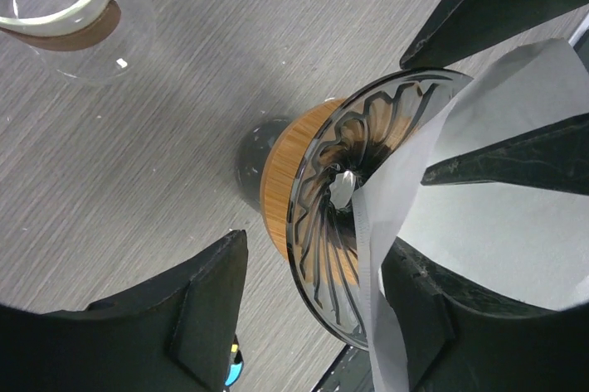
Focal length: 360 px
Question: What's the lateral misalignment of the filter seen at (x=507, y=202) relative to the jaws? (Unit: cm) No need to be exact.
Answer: 7cm right

